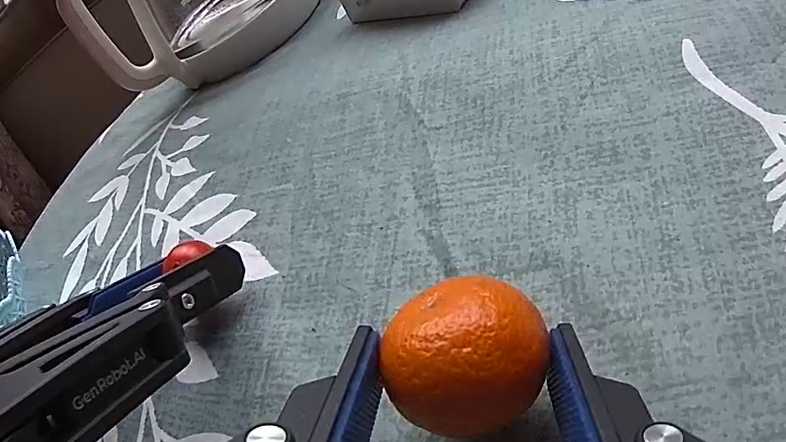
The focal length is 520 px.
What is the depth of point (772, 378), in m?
0.11
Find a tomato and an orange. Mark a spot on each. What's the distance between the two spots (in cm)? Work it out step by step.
Tomato: pixel (189, 248), depth ≈ 18.5 cm
Orange: pixel (466, 348), depth ≈ 10.5 cm
Offset in the image plane ≈ 11.0 cm
Depth offset = 18.5 - 10.5 = 8.0 cm
Straight-line distance = √(offset in the image plane² + depth offset²) = √(11.0² + 8.0²) = 13.6 cm
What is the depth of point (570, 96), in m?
0.20
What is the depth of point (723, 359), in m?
0.12
